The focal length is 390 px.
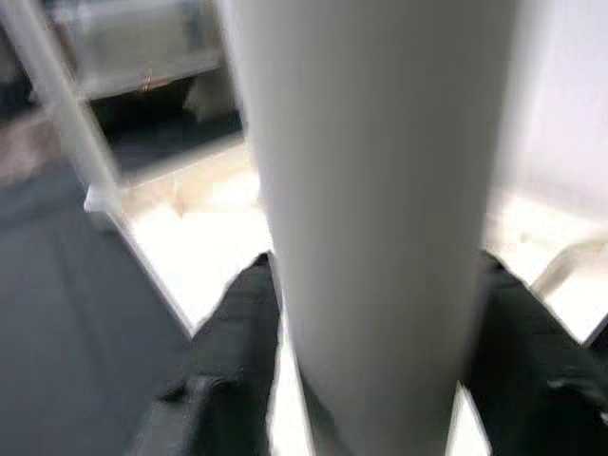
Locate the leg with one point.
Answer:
(380, 190)

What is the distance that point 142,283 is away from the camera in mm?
420

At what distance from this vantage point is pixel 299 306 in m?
0.062

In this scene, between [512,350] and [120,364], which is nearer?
[512,350]

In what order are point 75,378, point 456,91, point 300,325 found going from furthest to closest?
point 75,378
point 300,325
point 456,91

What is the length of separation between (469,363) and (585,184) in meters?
0.382

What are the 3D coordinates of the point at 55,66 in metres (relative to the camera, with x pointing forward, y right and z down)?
(0.411, -0.265, -0.170)

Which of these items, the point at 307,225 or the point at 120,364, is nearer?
the point at 307,225

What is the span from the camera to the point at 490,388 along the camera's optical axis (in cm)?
7.0

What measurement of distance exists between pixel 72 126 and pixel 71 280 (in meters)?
0.177

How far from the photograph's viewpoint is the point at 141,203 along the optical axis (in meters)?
0.490

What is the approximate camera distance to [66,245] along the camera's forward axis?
1.615 ft

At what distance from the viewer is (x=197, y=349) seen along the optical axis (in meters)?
0.064

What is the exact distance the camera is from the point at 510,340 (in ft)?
0.217

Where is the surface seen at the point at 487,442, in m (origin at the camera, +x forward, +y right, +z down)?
(0.071, 0.034, 0.040)

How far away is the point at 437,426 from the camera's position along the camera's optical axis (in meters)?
0.071

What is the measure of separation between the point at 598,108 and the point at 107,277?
1.690 feet

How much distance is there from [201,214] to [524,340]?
0.427 metres
